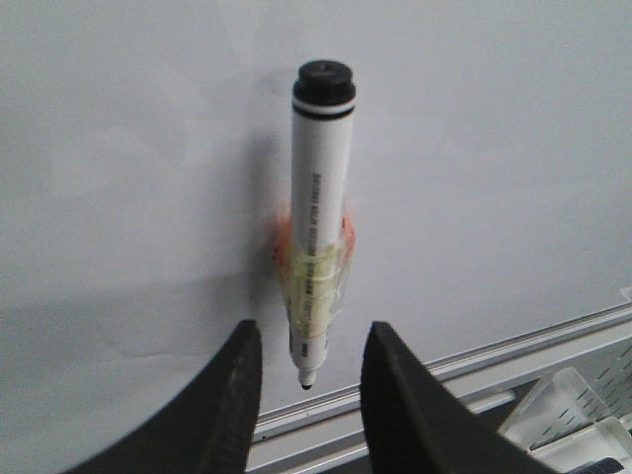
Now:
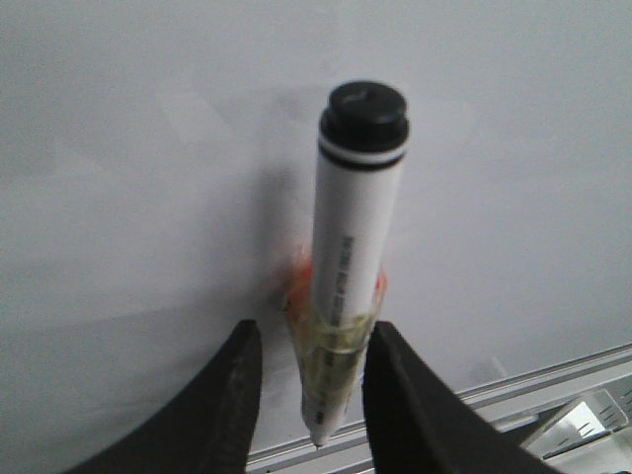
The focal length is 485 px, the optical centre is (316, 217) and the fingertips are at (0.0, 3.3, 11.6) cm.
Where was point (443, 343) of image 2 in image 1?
[411, 306]
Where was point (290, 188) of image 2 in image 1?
[273, 152]
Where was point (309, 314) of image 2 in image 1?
[291, 251]
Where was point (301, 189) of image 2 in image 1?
[282, 152]
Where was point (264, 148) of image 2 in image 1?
[252, 118]
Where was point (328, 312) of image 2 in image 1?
[305, 243]
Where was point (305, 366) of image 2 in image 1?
[291, 302]
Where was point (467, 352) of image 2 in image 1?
[433, 317]
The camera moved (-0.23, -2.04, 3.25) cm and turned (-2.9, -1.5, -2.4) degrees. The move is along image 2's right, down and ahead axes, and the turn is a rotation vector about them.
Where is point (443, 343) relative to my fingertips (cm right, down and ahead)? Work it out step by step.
In image 1: (411, 306)
Lens distortion: small
Without the rotation = (411, 306) rotated by (2.9, 1.5, 2.4) degrees = (420, 285)
Parallax in y = 285 - 343 = -58 px
Pixels from centre = 285 - 217 = 68 px
Depth = (focal length * move down - pixels from centre * move ahead) / parallax = (485 * (-2.04) - 68 * 3.25) / (-58) = (-989.4 - 221) / (-58) = -1210.4 / (-58) = 20.9 cm
Right of the camera = (x - centre x) * depth / focal length = (443 - 316) * 20.9 / 485 = 5.5 cm
Down from the camera = (y - centre y) * depth / focal length = (343 - 217) * 20.9 / 485 = 5.4 cm
Offset = (right, down, depth) - fingertips = (5.5, 5.4, 20.9) - (0.0, 3.3, 11.6) = (5.5, 2.1, 9.3) cm
Between the fingers? no
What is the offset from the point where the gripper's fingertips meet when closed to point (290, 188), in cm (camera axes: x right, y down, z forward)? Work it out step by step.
In image 1: (273, 152)
Lens distortion: small
Without the rotation = (273, 152) rotated by (2.9, 1.5, 2.4) degrees = (289, 125)
Parallax in y = 125 - 188 = -63 px
Pixels from centre = 125 - 217 = -92 px
Depth = (focal length * move down - pixels from centre * move ahead) / parallax = (485 * (-2.04) - (-92) * 3.25) / (-63) = (-989.4 - (-299)) / (-63) = -690.4 / (-63) = 11.0 cm
Right of the camera = (x - centre x) * depth / focal length = (290 - 316) * 11.0 / 485 = -0.6 cm
Down from the camera = (y - centre y) * depth / focal length = (188 - 217) * 11.0 / 485 = -0.7 cm
Offset = (right, down, depth) - fingertips = (-0.6, -0.7, 11.0) - (0.0, 3.3, 11.6) = (-0.6, -4.0, -0.6) cm
Between the fingers? no
